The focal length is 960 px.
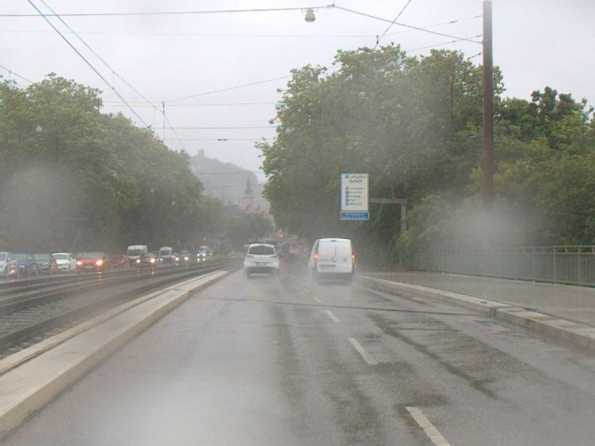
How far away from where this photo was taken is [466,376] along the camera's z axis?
10481 millimetres

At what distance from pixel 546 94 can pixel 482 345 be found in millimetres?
56081

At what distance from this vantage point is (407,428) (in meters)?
7.61

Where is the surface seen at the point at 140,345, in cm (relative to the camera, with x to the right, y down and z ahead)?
(-207, 155, 1277)

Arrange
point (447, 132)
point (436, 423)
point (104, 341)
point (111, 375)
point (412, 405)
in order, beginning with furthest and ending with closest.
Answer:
point (447, 132)
point (104, 341)
point (111, 375)
point (412, 405)
point (436, 423)

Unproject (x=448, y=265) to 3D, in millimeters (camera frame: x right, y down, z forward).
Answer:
(7633, 2064, 48788)

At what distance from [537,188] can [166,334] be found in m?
44.7

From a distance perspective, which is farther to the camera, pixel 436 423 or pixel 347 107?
pixel 347 107

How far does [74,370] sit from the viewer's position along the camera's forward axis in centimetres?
959

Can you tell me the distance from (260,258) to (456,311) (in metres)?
28.8

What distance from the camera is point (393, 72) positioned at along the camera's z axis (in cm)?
6959

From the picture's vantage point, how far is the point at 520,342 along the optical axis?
14.2 m

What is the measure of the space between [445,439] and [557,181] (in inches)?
1711

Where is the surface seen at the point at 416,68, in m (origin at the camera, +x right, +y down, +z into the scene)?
(8.21, -10.22, 67.01)

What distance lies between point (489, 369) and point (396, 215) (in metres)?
58.2

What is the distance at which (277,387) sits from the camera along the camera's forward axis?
9.52 meters

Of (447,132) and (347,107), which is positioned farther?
(447,132)

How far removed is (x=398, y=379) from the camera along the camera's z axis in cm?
1024

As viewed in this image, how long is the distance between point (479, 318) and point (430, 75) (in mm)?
51939

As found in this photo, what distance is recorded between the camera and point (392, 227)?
6899 centimetres

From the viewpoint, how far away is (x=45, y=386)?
854 cm

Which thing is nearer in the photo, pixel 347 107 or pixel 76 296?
pixel 76 296

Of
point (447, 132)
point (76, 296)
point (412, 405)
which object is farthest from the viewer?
point (447, 132)
